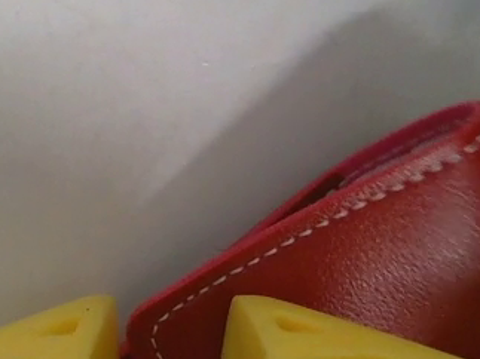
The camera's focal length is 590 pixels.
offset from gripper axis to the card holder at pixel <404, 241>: 33mm to the right, 18mm up
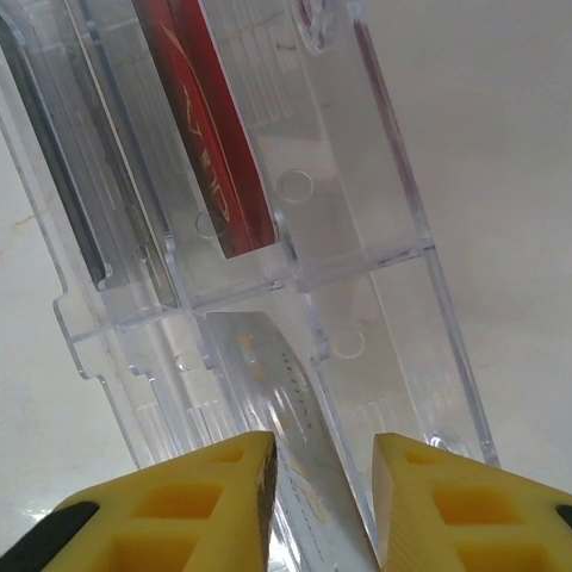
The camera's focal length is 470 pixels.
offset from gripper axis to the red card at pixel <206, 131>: 26mm to the left, 56mm up
